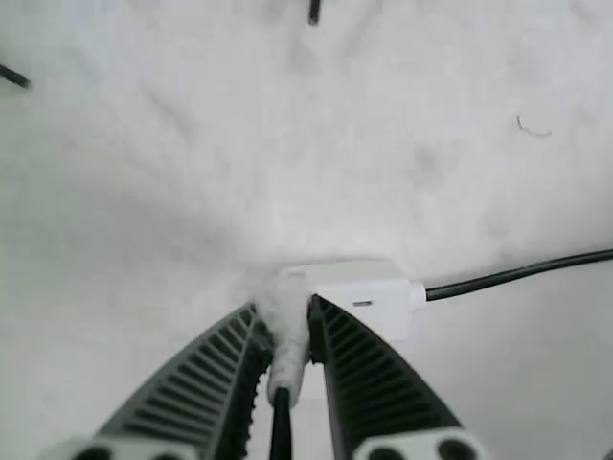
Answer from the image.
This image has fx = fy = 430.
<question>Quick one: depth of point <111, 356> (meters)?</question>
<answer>0.186 m.</answer>
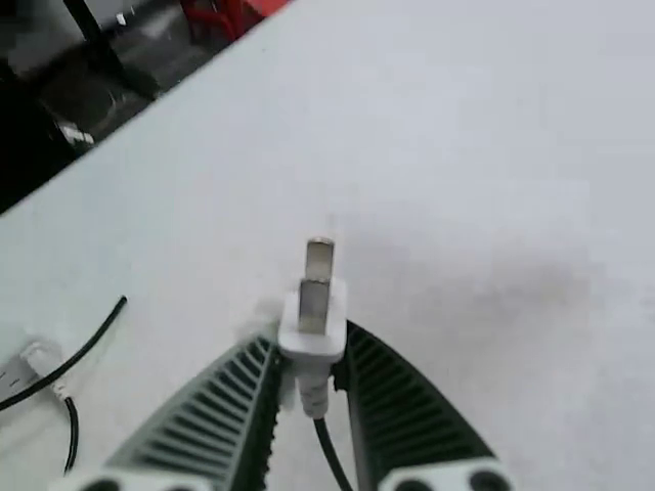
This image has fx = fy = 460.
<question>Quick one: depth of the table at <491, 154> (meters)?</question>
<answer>0.295 m.</answer>
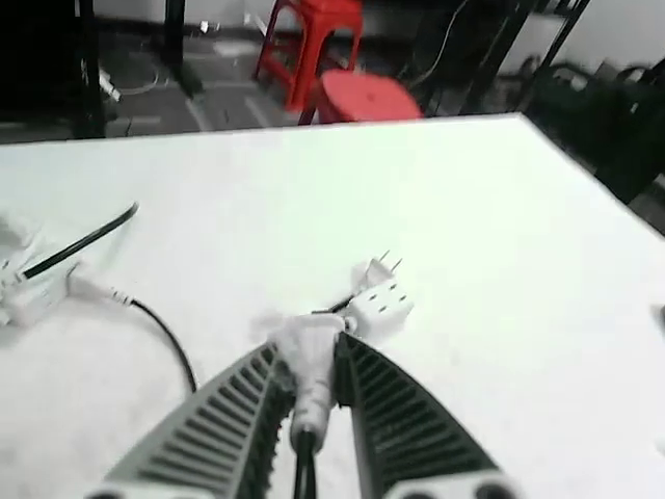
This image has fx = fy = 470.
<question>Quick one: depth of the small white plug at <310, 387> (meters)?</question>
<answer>0.113 m.</answer>
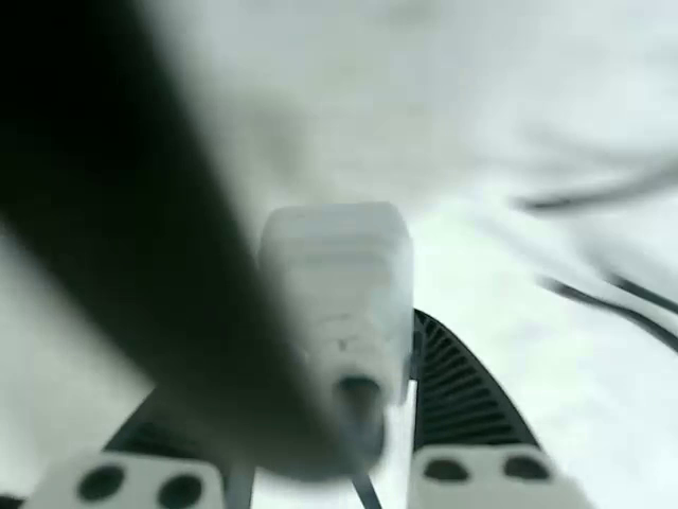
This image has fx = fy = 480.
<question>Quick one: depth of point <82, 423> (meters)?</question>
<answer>0.205 m.</answer>
